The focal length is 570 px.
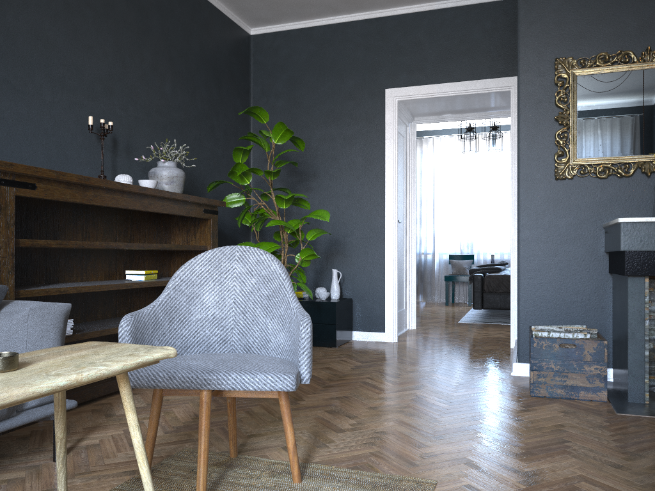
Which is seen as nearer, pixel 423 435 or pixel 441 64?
pixel 423 435

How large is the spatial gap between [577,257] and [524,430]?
1.48m

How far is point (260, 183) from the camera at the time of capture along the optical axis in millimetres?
5548

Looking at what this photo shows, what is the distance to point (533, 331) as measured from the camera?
342cm

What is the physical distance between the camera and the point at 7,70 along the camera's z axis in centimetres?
295

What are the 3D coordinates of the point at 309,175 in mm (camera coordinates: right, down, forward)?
(-173, -750, 5379)

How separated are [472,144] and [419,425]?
293 inches

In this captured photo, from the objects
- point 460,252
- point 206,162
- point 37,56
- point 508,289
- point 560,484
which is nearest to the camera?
point 560,484

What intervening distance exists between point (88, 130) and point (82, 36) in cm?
56

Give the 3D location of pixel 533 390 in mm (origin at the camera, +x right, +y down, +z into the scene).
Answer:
(1127, 746, 3099)

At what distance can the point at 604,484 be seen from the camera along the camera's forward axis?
1.92 metres

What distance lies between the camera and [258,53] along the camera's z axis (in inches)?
219

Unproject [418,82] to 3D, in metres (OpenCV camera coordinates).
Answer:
(0.81, -1.53, 5.04)

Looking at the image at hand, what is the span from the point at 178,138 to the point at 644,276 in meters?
3.33

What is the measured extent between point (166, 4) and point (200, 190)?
143cm

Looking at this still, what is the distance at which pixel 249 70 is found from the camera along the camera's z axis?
557 cm

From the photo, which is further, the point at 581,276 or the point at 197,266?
the point at 581,276

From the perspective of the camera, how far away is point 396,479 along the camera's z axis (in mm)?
1946

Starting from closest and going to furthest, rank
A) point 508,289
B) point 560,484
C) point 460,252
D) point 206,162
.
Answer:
point 560,484 → point 206,162 → point 508,289 → point 460,252

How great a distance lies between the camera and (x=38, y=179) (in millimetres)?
2615

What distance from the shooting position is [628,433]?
246 cm

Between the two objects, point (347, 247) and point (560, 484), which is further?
point (347, 247)

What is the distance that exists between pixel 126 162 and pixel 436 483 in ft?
9.65
